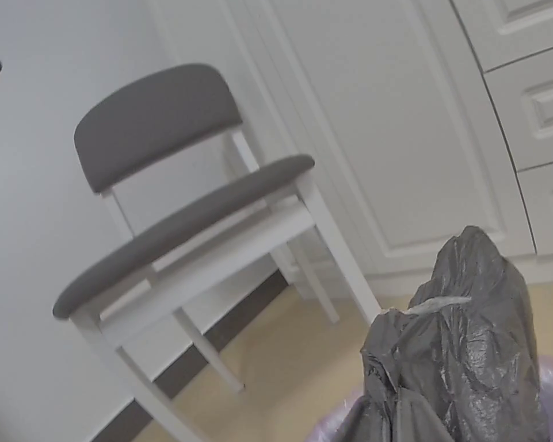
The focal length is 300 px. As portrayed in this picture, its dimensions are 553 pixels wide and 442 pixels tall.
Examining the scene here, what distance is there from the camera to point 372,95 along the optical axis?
21.21 inches

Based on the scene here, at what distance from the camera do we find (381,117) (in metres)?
0.547

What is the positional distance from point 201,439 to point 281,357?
0.449m

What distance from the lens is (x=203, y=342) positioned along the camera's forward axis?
75.2 centimetres

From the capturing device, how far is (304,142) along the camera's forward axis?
0.713 metres

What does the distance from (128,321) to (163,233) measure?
118mm

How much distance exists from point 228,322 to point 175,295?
795 mm

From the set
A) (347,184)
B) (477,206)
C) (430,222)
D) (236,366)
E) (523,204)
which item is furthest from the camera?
(236,366)

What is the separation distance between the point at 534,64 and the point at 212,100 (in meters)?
0.668

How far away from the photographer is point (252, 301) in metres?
1.185

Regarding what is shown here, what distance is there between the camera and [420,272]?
65.0 centimetres

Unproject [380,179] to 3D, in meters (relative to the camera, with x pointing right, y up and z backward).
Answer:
(0.217, 0.093, -0.613)

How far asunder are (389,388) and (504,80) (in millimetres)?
504

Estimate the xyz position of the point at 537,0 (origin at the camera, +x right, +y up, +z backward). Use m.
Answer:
(0.344, 0.345, -0.267)

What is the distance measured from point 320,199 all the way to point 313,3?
42.7 cm

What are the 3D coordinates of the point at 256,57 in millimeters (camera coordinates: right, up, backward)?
(-66, 389, -696)

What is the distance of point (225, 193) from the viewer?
1.230ft

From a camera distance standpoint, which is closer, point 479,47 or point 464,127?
point 479,47

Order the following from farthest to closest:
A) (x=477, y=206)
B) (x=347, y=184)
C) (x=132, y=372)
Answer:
1. (x=347, y=184)
2. (x=477, y=206)
3. (x=132, y=372)

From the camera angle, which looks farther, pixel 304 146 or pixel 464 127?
pixel 304 146

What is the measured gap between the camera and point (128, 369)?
36.0cm

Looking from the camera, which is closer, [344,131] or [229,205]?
[229,205]

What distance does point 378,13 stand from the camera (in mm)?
456
